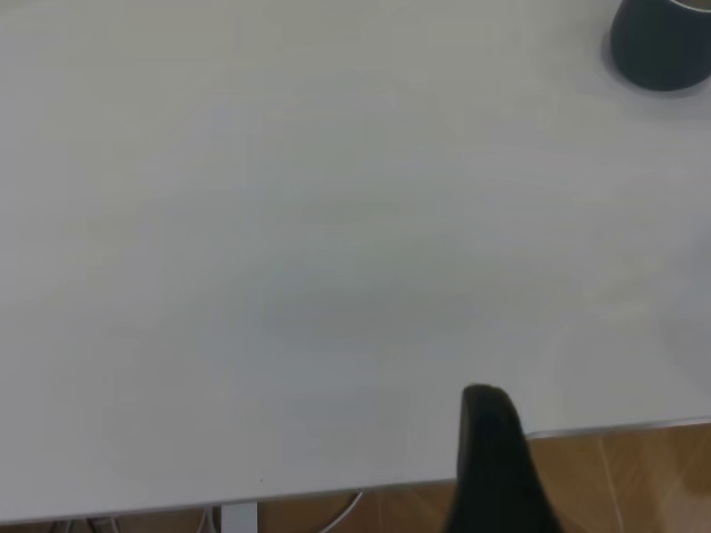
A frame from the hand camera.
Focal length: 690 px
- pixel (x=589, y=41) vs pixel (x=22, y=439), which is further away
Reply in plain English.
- The farther one is pixel (x=589, y=41).
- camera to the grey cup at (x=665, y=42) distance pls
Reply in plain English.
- Roughly 524 mm from the viewpoint.
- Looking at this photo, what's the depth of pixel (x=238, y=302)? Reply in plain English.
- It's 504 mm away.
